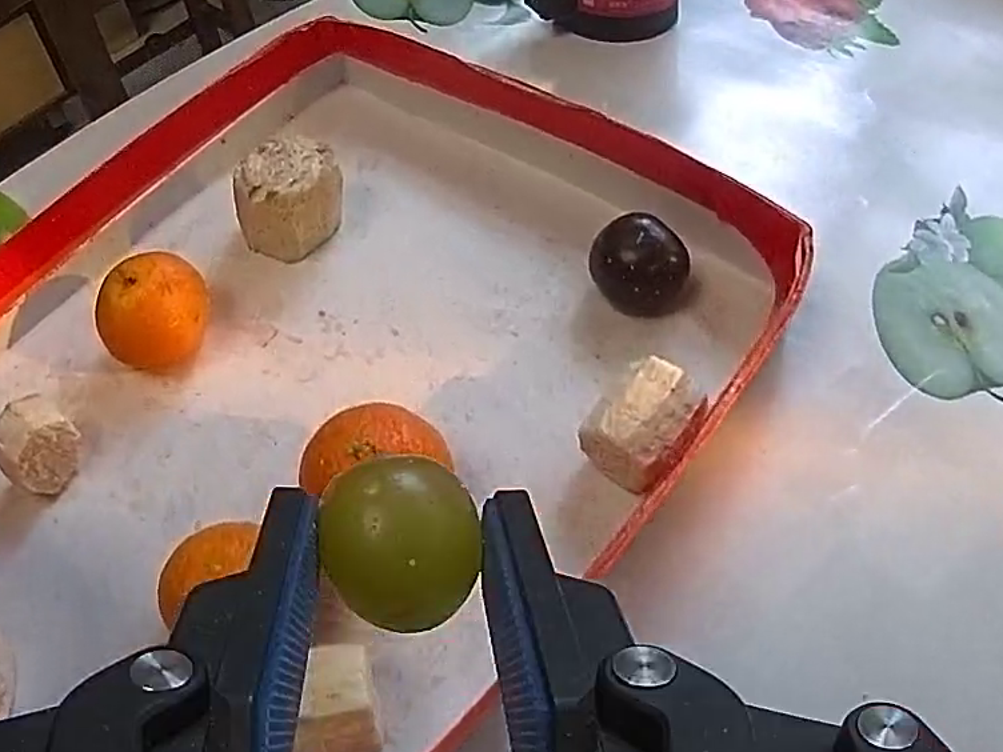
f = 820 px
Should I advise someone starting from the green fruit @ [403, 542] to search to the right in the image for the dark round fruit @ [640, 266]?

Yes

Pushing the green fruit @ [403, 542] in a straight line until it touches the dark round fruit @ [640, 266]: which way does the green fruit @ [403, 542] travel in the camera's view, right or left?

Right

